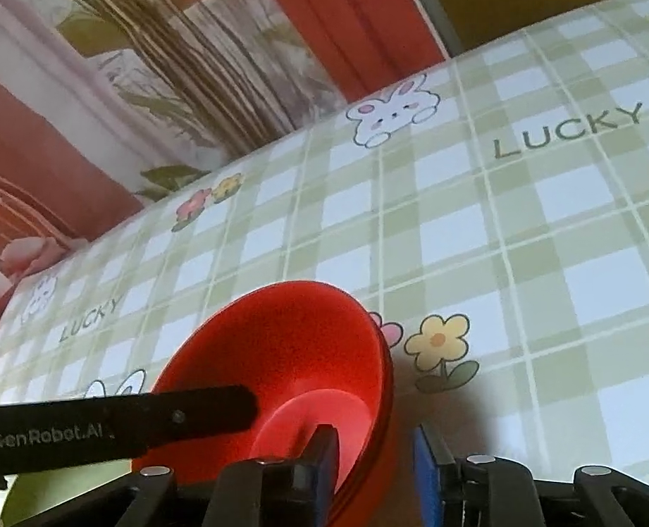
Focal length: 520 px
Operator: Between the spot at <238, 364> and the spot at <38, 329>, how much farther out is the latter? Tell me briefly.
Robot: By about 307mm.
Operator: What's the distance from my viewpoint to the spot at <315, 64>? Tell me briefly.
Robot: About 482mm.
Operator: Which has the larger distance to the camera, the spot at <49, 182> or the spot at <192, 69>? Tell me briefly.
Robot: The spot at <49, 182>, by depth.
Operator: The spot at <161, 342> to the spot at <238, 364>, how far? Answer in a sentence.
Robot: That's roughly 161mm.
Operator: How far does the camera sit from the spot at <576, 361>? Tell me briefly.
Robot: Somewhere near 189mm.
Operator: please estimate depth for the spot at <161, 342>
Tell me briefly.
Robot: Looks like 362mm.
